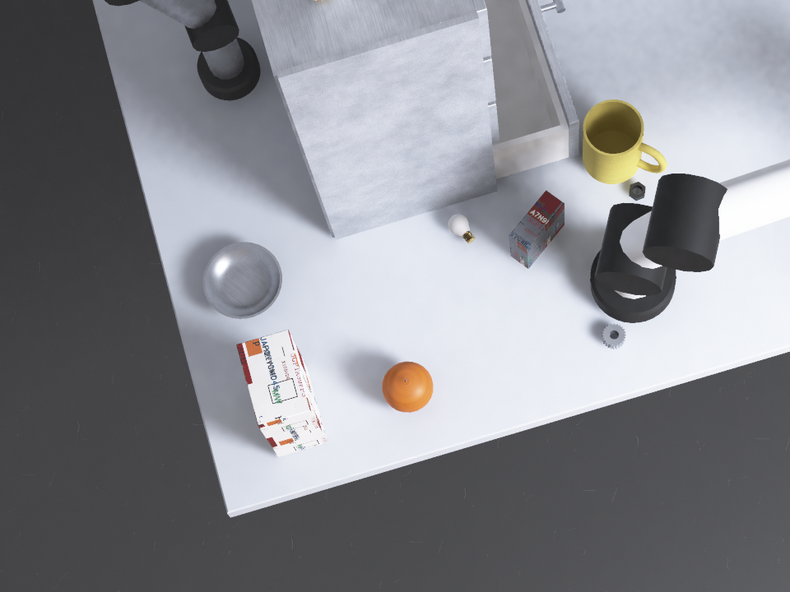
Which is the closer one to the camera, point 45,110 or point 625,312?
point 625,312

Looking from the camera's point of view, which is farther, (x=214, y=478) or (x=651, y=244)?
(x=214, y=478)

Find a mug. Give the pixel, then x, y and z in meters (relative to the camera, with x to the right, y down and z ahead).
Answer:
(616, 143), at (0.276, -0.190, 2.538)

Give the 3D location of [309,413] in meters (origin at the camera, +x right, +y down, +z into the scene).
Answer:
(-0.097, 0.134, 2.315)

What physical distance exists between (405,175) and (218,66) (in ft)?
1.001

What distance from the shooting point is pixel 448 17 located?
204.2 centimetres

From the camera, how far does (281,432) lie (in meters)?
2.357

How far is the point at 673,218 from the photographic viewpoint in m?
2.193

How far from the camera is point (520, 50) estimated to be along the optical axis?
2.577 meters

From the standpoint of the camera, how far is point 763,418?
324.6 cm

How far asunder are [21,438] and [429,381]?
1.124 meters

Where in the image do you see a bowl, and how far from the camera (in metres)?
(242, 280), 2.528 metres

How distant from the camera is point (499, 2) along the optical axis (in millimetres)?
2598

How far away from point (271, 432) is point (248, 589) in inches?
37.21

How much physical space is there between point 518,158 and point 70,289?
116.0cm

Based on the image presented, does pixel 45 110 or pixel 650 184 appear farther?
pixel 45 110

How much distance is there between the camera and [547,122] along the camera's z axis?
2.547 meters

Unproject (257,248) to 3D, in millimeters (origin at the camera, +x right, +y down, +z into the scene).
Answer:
(-169, -58, 2521)

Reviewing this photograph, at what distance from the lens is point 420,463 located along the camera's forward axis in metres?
3.271
